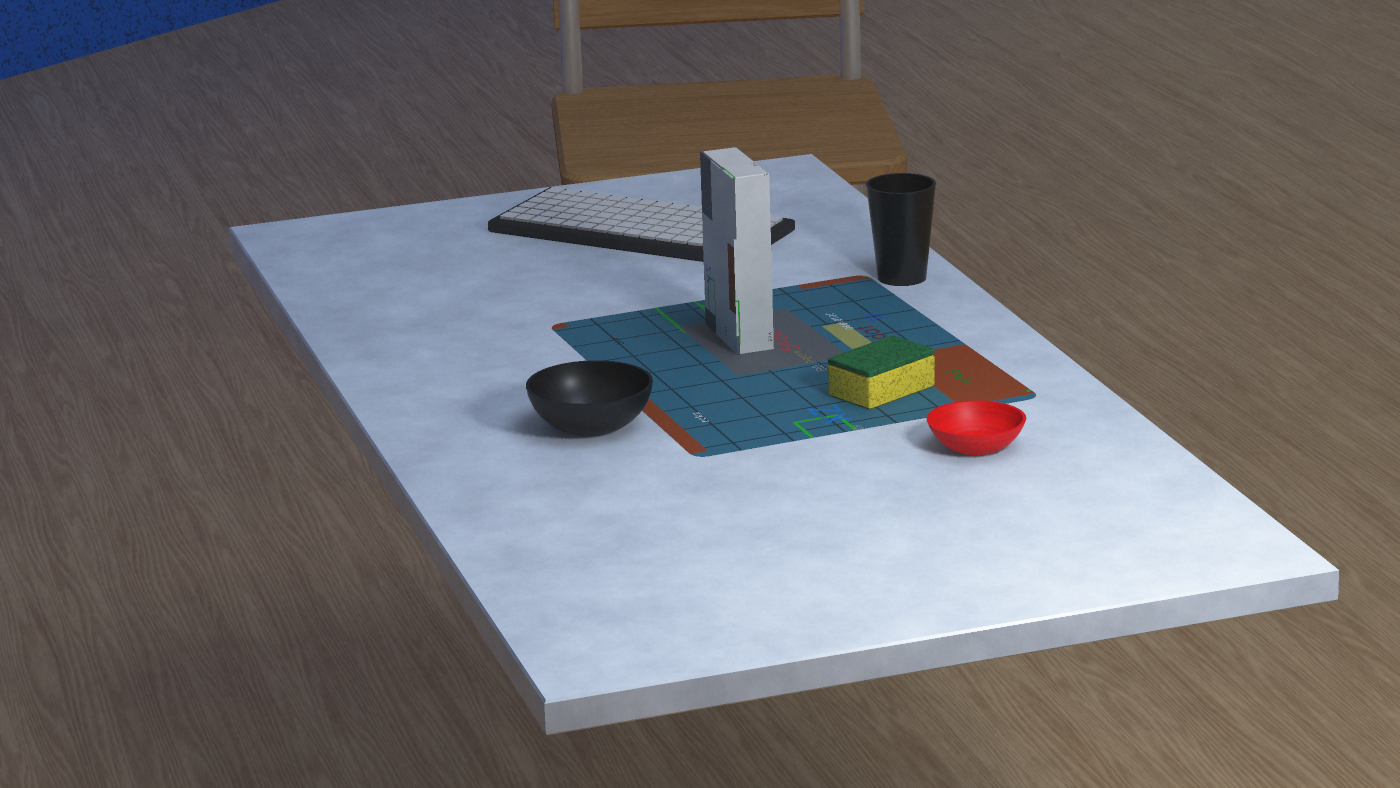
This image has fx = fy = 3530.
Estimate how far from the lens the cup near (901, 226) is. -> I'd estimate 3.53 metres.
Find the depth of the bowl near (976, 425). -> It's 3.17 metres away.
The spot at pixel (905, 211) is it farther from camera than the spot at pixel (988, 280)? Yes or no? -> no
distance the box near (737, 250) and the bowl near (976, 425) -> 0.32 metres
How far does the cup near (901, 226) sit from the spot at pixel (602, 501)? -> approx 0.62 metres
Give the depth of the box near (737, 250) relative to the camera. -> 3.35 metres, roughly.
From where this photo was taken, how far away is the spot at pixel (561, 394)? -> 3.25 metres.
